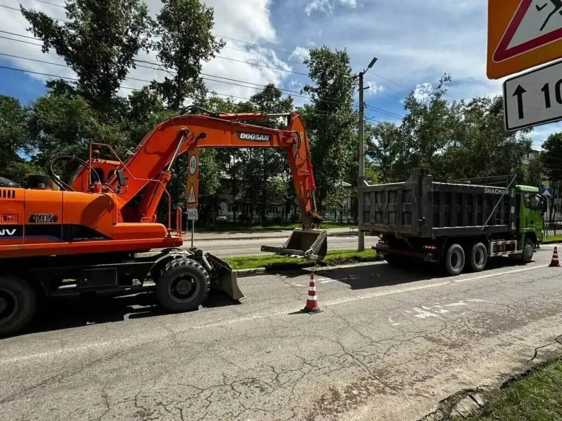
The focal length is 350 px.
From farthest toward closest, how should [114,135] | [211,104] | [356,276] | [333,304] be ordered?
[211,104] → [114,135] → [356,276] → [333,304]

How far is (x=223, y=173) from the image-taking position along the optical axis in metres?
41.2

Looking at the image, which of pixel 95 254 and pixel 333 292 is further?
pixel 333 292

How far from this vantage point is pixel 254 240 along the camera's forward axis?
23.1 metres

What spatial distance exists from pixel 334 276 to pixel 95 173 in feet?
20.5

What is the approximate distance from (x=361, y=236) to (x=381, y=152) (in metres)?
45.5

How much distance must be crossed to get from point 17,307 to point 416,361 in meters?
5.57

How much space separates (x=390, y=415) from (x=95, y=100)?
27785 mm

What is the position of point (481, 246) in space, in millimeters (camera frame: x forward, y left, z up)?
(10734, -6219, -1106)

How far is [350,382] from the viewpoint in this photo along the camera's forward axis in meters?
3.66

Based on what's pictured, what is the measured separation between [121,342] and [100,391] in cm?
131

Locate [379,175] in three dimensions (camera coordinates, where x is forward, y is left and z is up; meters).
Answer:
(52.25, -14.87, 5.22)

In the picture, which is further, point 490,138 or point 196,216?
point 490,138

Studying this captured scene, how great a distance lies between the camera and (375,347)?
4605 mm

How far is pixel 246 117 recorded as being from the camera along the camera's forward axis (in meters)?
8.81

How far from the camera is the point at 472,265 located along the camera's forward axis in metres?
10.5

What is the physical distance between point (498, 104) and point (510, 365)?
4148cm

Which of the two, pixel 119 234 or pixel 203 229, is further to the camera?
pixel 203 229

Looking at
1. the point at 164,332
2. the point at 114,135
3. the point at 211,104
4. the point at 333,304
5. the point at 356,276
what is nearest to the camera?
the point at 164,332

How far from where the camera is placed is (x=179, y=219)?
263 inches

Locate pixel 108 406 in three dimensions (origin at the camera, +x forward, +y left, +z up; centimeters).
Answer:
(320, 159, -181)

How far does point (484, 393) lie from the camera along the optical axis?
3438 millimetres

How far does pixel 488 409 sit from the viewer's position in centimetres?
305
